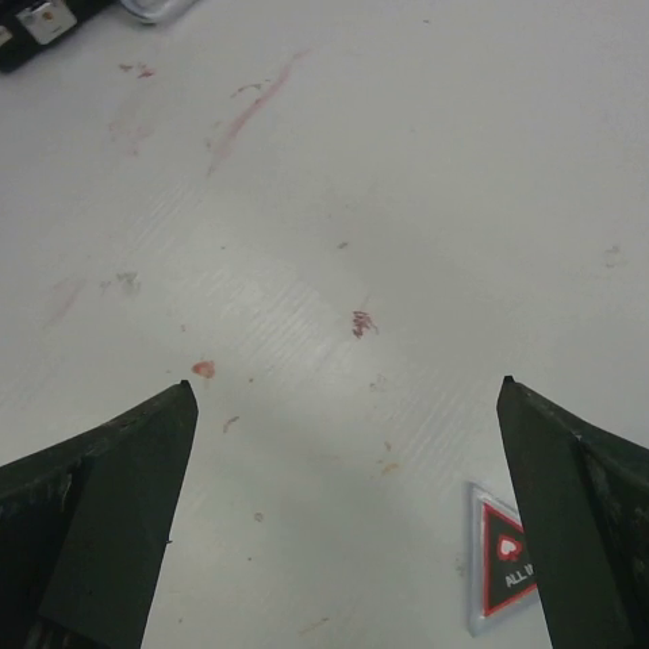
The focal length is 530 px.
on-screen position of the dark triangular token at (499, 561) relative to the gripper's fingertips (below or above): below
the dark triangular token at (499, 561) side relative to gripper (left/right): right
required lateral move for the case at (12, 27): left
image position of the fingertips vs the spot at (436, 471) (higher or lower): higher
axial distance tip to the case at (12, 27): 0.28 m
